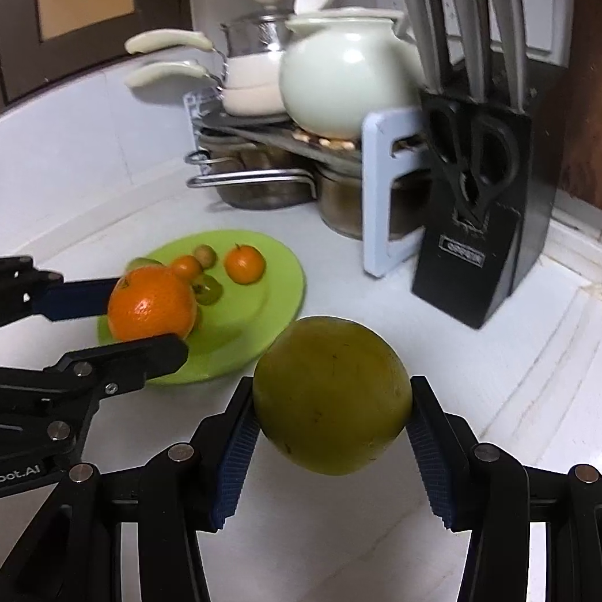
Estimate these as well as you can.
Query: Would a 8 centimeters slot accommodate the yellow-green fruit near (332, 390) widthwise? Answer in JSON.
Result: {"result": true}
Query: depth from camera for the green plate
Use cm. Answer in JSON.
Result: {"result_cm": 31.2}
